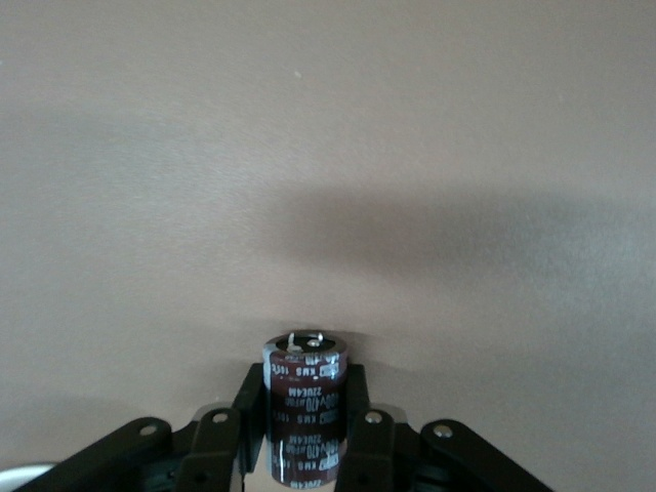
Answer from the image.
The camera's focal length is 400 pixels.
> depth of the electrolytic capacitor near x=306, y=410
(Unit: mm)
129 millimetres, roughly.
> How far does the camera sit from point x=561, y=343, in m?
It's roughly 0.152 metres from the lens.
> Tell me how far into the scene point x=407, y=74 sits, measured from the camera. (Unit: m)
Maybe 0.146 metres.
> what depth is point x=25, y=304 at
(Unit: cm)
It's 16.5 centimetres away.
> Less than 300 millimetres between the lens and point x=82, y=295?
yes
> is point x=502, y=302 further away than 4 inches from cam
yes
